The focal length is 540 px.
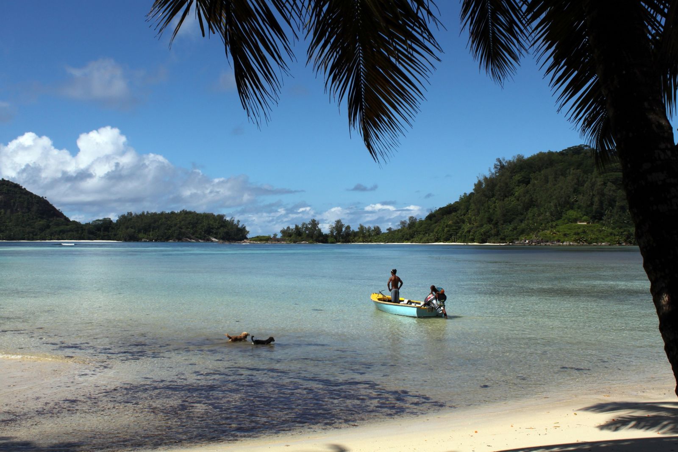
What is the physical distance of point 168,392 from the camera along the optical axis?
10.2 metres

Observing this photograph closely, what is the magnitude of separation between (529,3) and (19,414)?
935 centimetres

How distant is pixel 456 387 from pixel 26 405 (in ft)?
25.6

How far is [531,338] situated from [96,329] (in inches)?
556

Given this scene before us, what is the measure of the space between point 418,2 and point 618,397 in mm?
8470

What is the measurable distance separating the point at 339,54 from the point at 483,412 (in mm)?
6941

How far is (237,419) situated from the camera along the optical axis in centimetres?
861

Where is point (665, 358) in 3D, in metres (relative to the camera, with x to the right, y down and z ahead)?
(7.95, 3.22, 13.13)

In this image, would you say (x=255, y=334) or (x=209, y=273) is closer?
(x=255, y=334)

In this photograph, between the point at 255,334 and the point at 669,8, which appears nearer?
the point at 669,8

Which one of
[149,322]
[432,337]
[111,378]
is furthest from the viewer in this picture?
[149,322]

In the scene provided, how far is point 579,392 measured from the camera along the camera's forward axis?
10070mm

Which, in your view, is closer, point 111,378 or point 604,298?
point 111,378

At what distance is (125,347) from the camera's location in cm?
1495

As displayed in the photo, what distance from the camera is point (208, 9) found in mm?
3229

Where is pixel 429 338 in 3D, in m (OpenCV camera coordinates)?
(2.76, 3.41, 16.38)

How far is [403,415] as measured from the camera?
881 centimetres

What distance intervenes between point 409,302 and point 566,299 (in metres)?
11.1

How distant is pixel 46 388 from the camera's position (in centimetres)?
1036

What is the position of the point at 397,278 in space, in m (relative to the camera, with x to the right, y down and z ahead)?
(2.36, 2.12, 21.89)

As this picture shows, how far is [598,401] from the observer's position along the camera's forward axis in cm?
916

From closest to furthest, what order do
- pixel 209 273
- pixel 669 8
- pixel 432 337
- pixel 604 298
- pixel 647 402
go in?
pixel 669 8 → pixel 647 402 → pixel 432 337 → pixel 604 298 → pixel 209 273

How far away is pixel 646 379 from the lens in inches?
435
